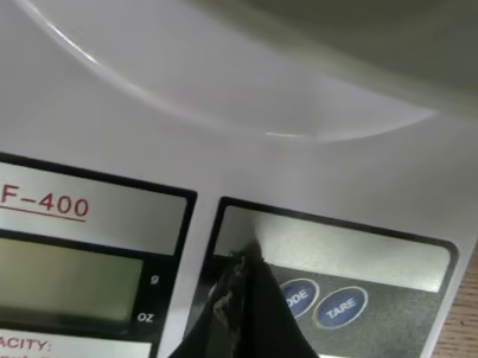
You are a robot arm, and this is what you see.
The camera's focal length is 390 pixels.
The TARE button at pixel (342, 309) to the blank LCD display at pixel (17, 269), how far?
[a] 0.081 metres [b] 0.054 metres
a
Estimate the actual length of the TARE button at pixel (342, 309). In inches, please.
0.6 inches
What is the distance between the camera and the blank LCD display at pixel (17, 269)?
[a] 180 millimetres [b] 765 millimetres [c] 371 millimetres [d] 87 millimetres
d
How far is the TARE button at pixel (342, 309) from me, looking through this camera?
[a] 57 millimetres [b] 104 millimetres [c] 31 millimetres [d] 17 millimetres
b
